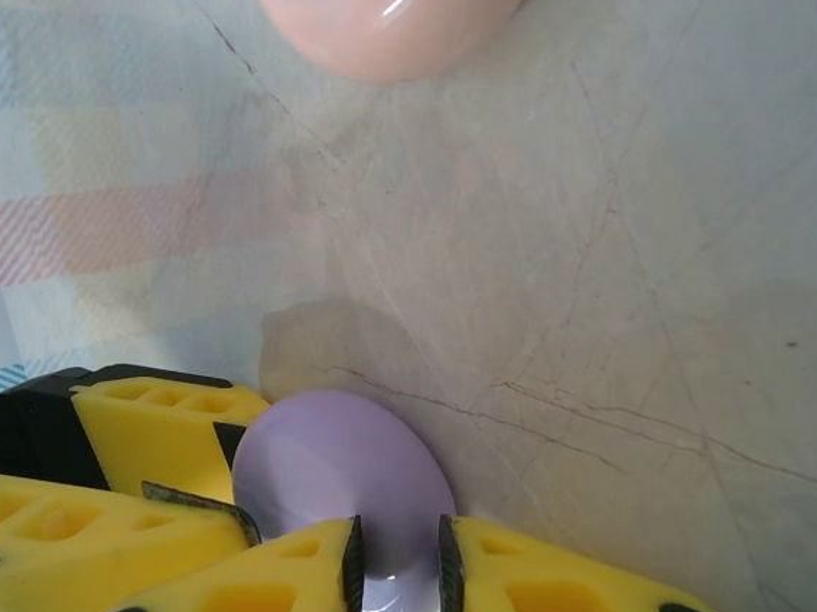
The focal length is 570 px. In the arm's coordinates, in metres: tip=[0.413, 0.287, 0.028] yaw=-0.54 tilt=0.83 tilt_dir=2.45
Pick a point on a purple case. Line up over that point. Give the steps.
Purple case: pixel (339, 468)
Where the gripper would land: (413, 536)
Offset right in the image ≈ -0.014 m
Offset up in the image ≈ 0.008 m
Image right, in the arm's axes = (cos(yaw), sin(yaw)) = (cos(-0.54), sin(-0.54)) = (0.858, -0.514)
Image up, in the arm's axes = (-sin(yaw), cos(yaw)) = (0.514, 0.858)
Move = offset right × image right + offset up × image up = -0.014 × (0.858, -0.514) + 0.008 × (0.514, 0.858) = (-0.008, 0.014) m
Goal = tip + move = (0.413, 0.287) + (-0.008, 0.014) = (0.405, 0.301) m
Distance to move = √((-0.008)² + 0.014²) = 0.016 m
Lined up before moving (within 0.02 m)? 0.016 < 0.02, so yes
